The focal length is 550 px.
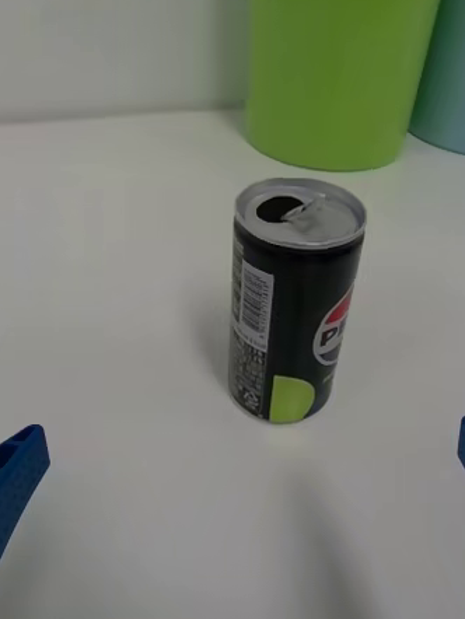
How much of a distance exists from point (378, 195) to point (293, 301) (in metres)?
0.255

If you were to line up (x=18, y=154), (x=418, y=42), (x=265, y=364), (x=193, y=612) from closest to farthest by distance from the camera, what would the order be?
(x=193, y=612), (x=265, y=364), (x=418, y=42), (x=18, y=154)

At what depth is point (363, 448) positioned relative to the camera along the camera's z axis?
254 mm

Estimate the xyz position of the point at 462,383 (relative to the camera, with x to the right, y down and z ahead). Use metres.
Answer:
(0.121, 0.039, 0.285)

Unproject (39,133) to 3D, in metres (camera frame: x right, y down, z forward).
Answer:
(-0.174, -0.159, 0.496)

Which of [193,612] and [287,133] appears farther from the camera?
[287,133]

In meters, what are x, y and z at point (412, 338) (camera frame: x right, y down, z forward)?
(0.102, 0.016, 0.310)

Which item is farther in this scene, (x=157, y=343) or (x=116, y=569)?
(x=157, y=343)

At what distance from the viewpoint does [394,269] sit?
0.358 metres

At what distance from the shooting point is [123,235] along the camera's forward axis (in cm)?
37.9

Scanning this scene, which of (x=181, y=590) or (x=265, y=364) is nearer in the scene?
(x=181, y=590)

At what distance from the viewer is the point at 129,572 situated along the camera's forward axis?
8.41 inches

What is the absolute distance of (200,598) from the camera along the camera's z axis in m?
0.206

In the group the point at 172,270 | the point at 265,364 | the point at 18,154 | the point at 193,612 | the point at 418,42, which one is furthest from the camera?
the point at 18,154

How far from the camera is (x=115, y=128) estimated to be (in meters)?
0.510

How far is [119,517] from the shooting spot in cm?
22.9

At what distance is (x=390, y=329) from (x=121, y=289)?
0.530 ft

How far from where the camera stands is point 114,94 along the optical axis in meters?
0.518

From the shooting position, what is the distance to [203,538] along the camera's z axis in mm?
223

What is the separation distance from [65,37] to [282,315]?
0.391 metres

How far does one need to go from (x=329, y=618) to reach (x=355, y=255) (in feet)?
0.437

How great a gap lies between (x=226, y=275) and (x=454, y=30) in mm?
303

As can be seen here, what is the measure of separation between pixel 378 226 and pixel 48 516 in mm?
288
